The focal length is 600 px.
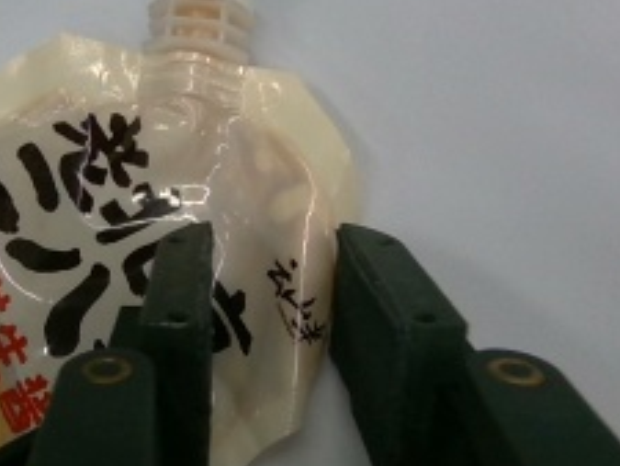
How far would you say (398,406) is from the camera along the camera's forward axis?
0.239ft

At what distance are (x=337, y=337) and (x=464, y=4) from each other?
0.287 ft

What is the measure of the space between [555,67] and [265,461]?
10.0cm

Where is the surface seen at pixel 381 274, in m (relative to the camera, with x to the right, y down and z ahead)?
(0.009, 0.005, 0.081)

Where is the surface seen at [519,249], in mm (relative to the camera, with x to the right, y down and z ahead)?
(39, 3, 120)

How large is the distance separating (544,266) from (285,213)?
5.4 cm

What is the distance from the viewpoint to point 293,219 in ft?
0.30

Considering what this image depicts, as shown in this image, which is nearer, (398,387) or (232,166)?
(398,387)

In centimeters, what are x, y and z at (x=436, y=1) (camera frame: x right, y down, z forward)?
(2.8, -5.2, 14.0)

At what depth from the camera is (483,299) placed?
116 millimetres

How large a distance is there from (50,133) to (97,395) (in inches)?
2.79

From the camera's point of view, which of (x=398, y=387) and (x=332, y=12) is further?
(x=332, y=12)

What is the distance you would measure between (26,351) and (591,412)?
0.08 metres

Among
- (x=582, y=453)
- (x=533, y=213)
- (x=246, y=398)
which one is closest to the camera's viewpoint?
(x=582, y=453)

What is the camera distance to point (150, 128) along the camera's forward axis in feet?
0.38

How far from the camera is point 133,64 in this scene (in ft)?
0.39

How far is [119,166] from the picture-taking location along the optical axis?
0.11 metres

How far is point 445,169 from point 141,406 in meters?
0.08

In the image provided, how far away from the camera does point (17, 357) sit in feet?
0.30

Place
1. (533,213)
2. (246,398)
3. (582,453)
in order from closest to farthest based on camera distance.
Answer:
(582,453) → (246,398) → (533,213)

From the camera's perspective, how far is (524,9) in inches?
5.50

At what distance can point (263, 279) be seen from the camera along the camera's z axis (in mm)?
91

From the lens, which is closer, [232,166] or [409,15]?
[232,166]
